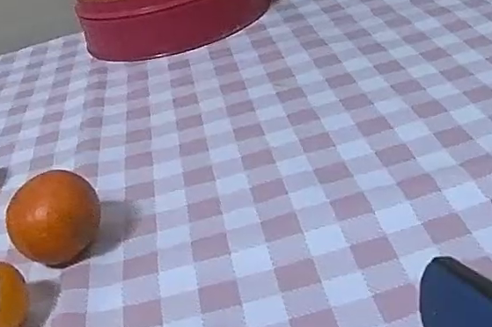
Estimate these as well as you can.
(1) Is the small glossy orange citrus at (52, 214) too big across to fit between gripper fingers set to 2 cm? Answer yes or no.
Solution: yes
(2) Would the small glossy orange citrus have to shift to the right or to the left to be centred horizontally in the shot?
Solution: right
